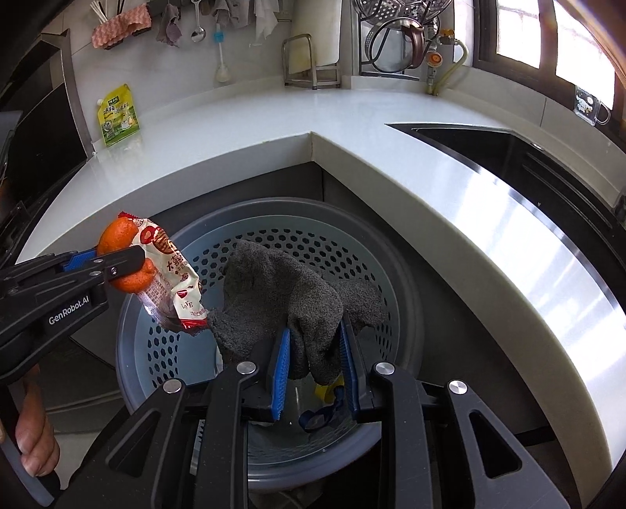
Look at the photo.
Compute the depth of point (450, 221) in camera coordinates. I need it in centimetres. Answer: 12.1
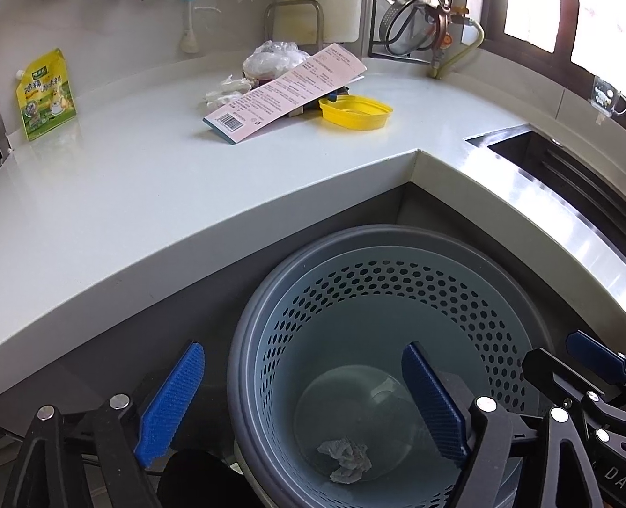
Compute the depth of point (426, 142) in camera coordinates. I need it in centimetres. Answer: 26.1
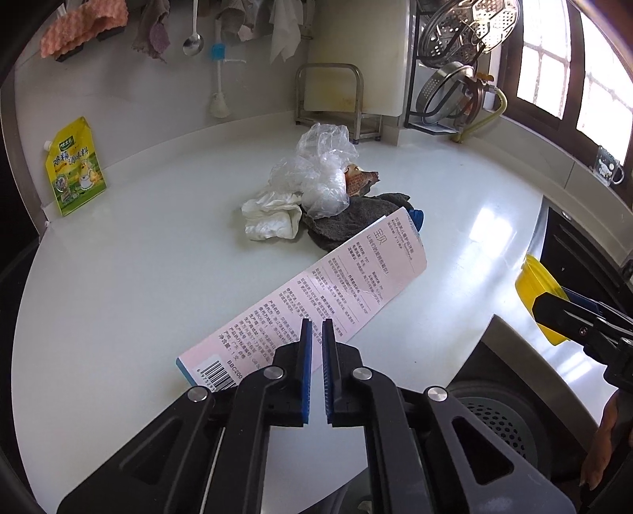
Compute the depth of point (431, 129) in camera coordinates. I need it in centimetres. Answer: 41.5
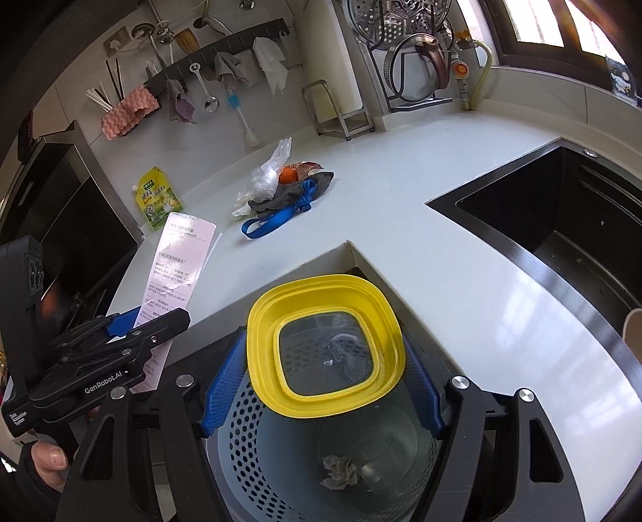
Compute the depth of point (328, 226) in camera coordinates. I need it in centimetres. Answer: 27.7
